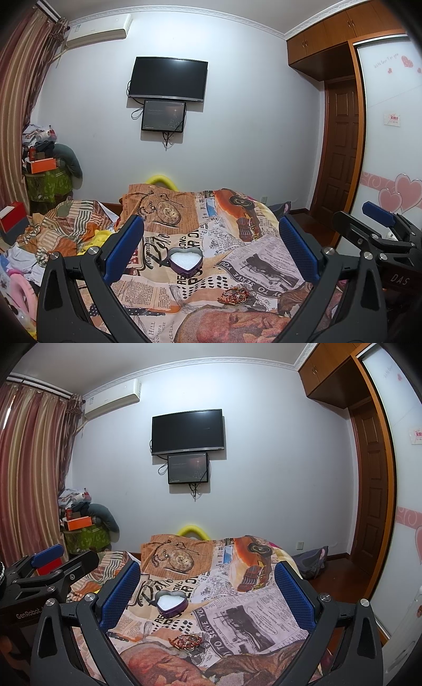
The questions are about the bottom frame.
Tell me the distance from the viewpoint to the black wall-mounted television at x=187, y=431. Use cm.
About 142.3 centimeters

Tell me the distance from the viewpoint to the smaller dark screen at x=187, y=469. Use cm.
About 149.1 centimeters

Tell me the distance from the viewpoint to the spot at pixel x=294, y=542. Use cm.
About 161.3 centimeters

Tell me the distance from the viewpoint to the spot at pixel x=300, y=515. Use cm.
About 154.9 centimeters

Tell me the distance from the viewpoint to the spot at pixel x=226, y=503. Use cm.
About 160.0 centimeters

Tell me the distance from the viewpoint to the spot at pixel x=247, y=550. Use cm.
About 87.0 centimeters

